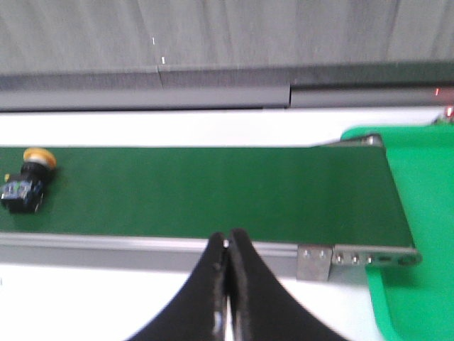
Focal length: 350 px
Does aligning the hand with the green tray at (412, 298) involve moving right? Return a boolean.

true

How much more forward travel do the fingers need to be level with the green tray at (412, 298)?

19.6 centimeters

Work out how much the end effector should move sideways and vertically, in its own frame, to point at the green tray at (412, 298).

right by 19.0 centimeters, then down by 18.9 centimeters

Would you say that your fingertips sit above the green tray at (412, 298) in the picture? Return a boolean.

true

